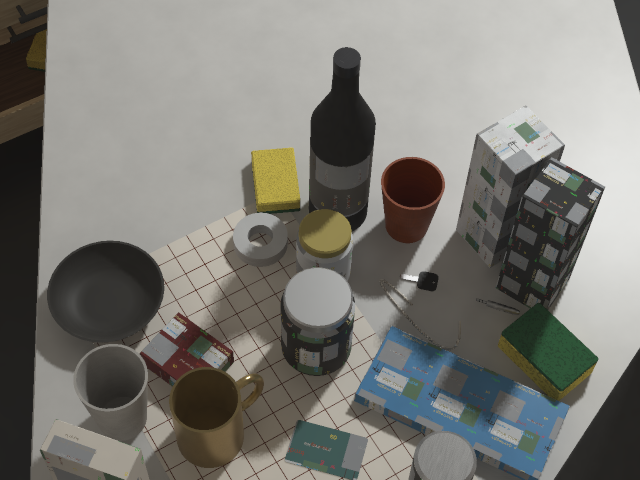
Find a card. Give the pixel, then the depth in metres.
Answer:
[326,450], 1.407 metres

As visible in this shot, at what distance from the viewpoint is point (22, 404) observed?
207.9 centimetres

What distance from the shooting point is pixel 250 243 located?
153.0 centimetres

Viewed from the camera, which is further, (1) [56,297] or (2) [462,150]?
(2) [462,150]

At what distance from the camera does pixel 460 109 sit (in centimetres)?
167.2

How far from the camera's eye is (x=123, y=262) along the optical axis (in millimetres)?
1520

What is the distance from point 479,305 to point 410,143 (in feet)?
0.845

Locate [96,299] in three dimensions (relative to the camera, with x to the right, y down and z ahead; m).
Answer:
(-0.274, 0.073, 1.501)

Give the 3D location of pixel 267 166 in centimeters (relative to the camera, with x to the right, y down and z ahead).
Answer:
(-6.8, -9.5, 158.6)

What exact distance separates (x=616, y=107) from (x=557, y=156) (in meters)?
0.322

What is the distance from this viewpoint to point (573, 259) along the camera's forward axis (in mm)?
1461

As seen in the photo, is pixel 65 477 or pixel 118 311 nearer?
pixel 65 477

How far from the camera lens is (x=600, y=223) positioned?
1.579 metres

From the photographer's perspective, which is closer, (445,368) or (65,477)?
(65,477)

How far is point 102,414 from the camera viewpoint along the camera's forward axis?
132.1 centimetres

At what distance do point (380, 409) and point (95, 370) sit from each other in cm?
33.0

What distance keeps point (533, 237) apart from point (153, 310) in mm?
460

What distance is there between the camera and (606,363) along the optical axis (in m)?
1.474
